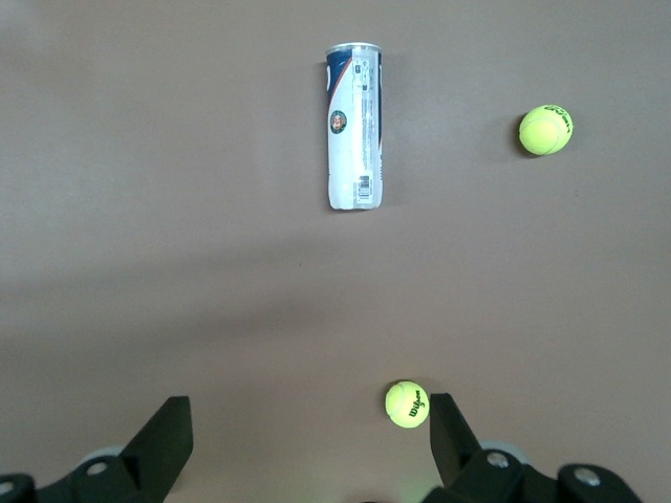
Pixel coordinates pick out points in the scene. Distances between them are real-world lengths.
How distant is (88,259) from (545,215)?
71.2cm

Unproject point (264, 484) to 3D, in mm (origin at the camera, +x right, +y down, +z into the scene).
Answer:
(-128, 405, 705)

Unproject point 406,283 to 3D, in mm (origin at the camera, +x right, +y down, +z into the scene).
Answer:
(107, 48, 637)

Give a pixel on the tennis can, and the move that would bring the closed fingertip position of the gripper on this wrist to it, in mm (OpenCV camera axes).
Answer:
(354,126), offset (33, -224, 362)

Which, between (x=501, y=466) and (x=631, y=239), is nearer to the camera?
(x=501, y=466)

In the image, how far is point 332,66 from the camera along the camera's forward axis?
1.708 ft

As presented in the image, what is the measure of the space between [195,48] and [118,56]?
0.111 metres

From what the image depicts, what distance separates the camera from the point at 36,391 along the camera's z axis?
669 millimetres

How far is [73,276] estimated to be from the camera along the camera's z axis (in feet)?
2.083

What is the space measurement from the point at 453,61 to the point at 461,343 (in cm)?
43.0

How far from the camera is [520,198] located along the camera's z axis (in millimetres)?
613

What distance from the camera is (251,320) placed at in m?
0.649

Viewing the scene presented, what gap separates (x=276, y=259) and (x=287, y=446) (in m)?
0.328

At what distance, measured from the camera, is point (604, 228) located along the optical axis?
621 mm

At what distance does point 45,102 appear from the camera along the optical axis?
23.12 inches

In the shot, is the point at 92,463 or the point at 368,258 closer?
the point at 92,463

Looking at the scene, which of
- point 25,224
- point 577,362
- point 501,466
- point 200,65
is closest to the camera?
point 501,466

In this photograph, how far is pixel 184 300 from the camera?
0.643 m
